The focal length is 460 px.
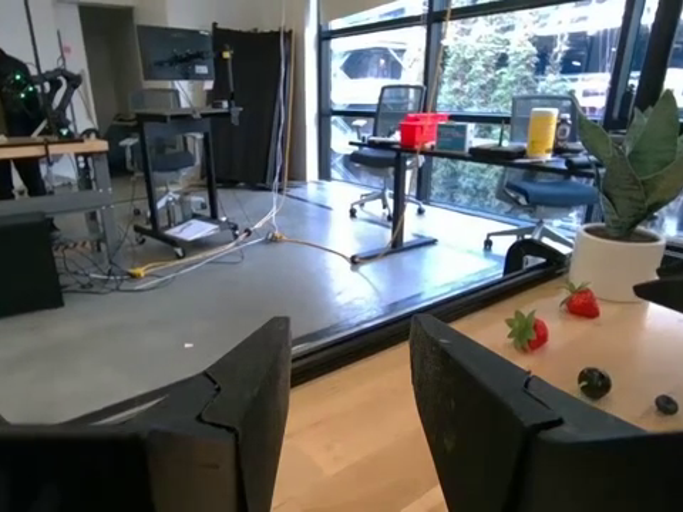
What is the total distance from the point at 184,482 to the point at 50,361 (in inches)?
88.95

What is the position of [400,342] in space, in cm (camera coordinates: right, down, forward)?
(5.9, 8.8, 47.2)

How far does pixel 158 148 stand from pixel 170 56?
687mm

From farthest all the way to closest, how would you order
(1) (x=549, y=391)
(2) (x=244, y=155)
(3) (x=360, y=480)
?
(2) (x=244, y=155), (3) (x=360, y=480), (1) (x=549, y=391)

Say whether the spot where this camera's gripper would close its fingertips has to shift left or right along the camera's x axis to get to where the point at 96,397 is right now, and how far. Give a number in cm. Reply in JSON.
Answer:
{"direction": "left", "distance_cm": 93.0}

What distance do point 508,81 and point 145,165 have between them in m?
2.698

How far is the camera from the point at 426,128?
243.5cm

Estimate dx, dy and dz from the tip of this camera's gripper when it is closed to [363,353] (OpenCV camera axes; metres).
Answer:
(0.018, 0.074, 0.335)

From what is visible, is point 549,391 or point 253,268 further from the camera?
point 253,268

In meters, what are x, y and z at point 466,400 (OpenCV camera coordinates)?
(0.020, 0.024, 0.076)

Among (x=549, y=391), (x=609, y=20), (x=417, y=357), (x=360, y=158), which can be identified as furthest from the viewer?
(x=360, y=158)

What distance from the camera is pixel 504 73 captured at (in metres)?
3.535

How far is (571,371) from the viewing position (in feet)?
1.430

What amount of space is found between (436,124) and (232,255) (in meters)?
1.567

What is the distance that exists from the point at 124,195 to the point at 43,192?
0.963 m

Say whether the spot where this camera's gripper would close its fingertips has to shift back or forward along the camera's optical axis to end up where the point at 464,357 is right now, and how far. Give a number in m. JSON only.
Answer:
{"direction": "back", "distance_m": 0.027}

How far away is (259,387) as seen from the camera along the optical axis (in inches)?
2.77

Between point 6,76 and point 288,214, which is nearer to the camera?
point 6,76

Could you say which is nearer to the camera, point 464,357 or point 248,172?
point 464,357

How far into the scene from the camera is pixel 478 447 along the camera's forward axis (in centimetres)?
7.2

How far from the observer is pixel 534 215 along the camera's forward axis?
128.81 inches

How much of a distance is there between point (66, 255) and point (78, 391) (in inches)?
60.59

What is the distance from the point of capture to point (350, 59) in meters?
4.437

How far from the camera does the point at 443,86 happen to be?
12.695 feet

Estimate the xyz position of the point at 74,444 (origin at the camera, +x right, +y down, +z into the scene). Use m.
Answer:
(-0.020, 0.014, 0.034)

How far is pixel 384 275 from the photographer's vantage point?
9.220 feet

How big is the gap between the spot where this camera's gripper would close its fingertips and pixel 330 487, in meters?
0.233
